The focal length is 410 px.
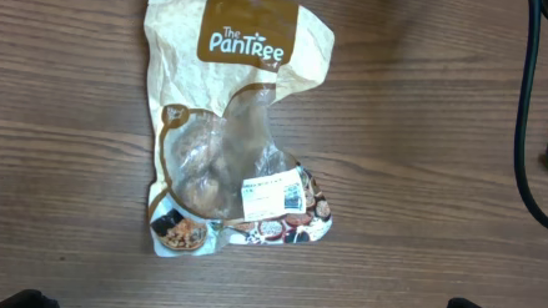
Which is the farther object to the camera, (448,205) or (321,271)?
(448,205)

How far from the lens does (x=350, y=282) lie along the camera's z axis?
383 millimetres

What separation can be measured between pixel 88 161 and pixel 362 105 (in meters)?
0.25

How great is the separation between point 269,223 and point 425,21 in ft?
0.87

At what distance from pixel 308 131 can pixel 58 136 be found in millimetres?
213

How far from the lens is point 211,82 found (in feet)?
0.98

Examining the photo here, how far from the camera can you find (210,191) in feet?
1.04

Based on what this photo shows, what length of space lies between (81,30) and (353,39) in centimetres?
24.3

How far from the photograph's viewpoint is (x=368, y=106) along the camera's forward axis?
39.9 cm

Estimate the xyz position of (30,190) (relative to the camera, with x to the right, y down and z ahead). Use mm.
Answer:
(-189, 28, 300)

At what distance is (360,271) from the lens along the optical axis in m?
0.39

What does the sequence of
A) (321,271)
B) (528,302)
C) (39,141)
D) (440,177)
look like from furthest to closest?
1. (528,302)
2. (440,177)
3. (321,271)
4. (39,141)

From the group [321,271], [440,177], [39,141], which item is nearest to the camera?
[39,141]

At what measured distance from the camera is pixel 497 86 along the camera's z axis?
450 mm

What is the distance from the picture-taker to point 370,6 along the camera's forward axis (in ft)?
1.33

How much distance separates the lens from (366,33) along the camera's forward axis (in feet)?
1.32

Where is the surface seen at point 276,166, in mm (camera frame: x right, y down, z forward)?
(1, 10, 318)

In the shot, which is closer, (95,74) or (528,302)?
(95,74)

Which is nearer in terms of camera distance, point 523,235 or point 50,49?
point 50,49

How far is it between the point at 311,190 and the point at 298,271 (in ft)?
0.29

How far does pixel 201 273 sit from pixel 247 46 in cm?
19.0

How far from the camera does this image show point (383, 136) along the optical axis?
0.40 metres

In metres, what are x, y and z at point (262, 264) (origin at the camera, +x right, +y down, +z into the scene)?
(-0.010, 0.099, 0.357)
